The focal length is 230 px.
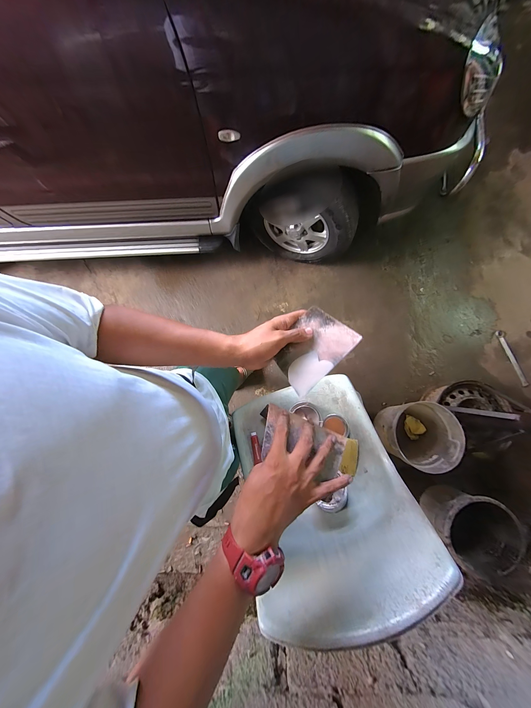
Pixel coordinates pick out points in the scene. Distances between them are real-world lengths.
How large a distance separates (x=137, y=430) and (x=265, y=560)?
214 mm

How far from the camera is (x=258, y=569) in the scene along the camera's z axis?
0.268 m

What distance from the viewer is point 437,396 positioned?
1.304m

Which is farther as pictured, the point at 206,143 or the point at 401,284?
the point at 401,284

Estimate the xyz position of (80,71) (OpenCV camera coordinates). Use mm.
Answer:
(-642, -978, 813)

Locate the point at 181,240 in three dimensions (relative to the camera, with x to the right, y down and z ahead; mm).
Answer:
(-494, -662, 1373)

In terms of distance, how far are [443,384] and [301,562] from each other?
1333 millimetres

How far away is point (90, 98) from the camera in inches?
35.30

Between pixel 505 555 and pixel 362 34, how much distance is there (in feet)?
6.624

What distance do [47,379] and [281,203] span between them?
1.354 metres

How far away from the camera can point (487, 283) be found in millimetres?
1494

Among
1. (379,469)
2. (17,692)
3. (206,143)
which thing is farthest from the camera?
(206,143)

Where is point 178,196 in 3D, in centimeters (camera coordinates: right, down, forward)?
(-40.1, -72.3, 108.0)

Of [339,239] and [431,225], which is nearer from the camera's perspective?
[339,239]

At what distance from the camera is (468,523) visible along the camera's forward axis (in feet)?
3.521

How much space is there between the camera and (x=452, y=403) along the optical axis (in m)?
1.225

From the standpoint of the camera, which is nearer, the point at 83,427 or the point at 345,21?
the point at 83,427

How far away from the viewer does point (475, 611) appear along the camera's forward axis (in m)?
0.970

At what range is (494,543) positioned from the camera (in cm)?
102.6

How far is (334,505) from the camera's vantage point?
622 mm

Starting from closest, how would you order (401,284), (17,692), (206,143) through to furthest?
(17,692)
(206,143)
(401,284)

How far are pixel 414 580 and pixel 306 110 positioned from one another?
1602 millimetres

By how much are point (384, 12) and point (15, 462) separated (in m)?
1.305
